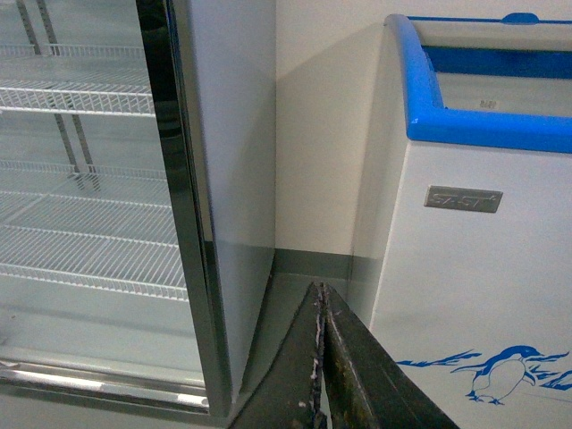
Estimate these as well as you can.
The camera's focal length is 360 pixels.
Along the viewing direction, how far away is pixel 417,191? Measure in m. 0.357m
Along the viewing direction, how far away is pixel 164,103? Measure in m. 0.352m
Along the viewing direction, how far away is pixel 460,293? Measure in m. 0.420m
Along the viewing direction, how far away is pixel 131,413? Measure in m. 0.754m
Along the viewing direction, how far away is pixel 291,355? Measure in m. 0.070m
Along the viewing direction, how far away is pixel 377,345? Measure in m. 0.075m
